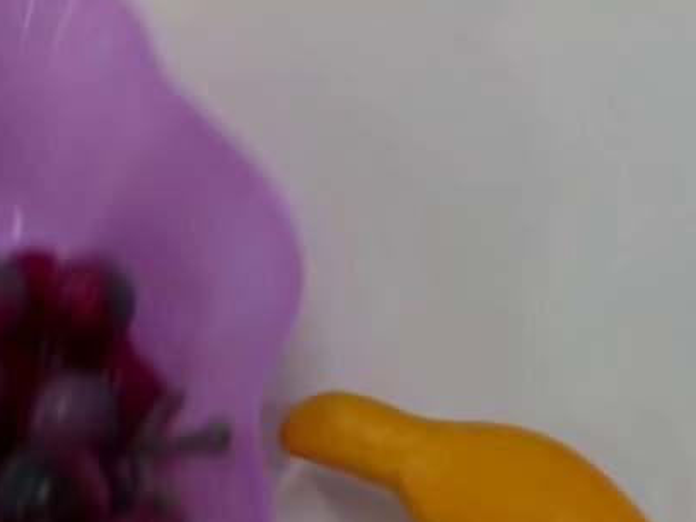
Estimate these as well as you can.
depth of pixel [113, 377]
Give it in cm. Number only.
20.2
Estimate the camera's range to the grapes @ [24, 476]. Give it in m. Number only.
0.172
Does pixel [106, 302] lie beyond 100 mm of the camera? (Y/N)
Y
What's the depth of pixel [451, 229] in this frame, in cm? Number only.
25.9
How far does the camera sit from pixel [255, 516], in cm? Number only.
18.0
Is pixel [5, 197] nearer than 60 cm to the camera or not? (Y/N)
Y
